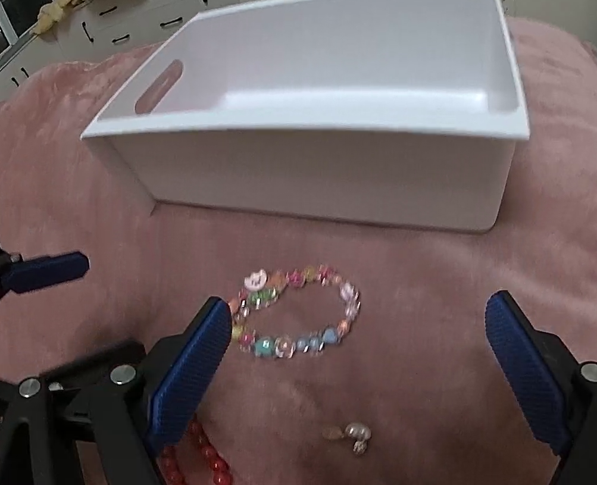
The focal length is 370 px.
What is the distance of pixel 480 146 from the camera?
0.485ft

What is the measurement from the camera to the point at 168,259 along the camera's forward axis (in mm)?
278

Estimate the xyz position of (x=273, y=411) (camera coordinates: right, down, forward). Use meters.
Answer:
(-0.017, 0.097, 0.196)

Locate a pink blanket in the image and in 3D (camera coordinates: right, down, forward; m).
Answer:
(568, 278), at (0.149, 0.025, 0.164)

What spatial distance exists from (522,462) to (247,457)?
0.145 metres

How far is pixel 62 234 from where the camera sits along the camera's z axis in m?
0.345

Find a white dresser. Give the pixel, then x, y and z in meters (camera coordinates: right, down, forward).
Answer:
[140,10], at (-0.794, -1.031, 1.345)

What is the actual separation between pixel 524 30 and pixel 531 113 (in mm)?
180

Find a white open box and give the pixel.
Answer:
(324, 171)

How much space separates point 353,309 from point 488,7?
24.2 centimetres

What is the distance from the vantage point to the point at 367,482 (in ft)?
0.517

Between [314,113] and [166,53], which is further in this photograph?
[166,53]

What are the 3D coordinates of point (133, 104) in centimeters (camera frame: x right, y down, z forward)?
(-14.5, -11.1, 27.5)

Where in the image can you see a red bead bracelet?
(199, 474)

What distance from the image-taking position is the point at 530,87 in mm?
247

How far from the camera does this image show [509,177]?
0.701 feet

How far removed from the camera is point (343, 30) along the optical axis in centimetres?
27.4

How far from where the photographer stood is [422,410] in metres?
0.166

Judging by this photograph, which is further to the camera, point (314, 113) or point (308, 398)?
point (308, 398)

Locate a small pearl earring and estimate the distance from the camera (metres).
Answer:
[357,438], 0.173 metres

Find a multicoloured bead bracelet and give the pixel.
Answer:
(300, 313)

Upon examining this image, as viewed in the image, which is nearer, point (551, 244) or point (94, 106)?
point (551, 244)
